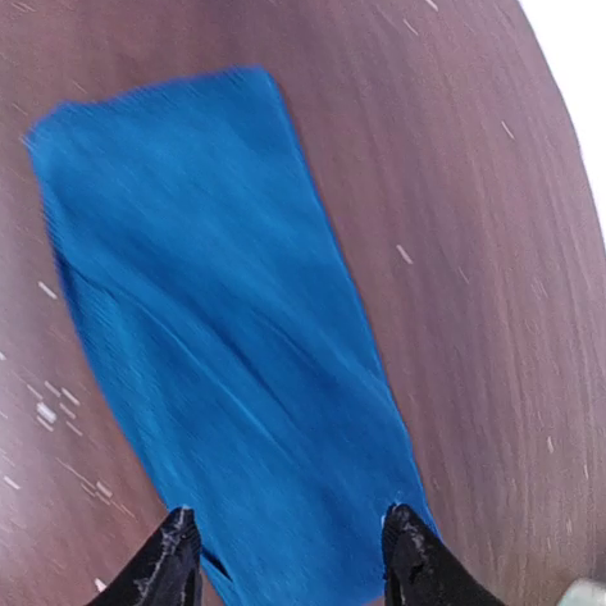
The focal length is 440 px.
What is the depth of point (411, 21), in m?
0.306
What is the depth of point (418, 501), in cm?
24.8
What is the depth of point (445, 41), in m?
0.319
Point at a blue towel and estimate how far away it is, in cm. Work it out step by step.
Position in the image: (215, 305)
Edges: (105, 395), (358, 297)
Size in pixels = √((358 - 105)² + (395 - 297)²) = 271 px
True size ≈ 14.6 cm
Distance = focal length · true size / size in pixels = 440 · 14.6 / 271 = 23.7 cm
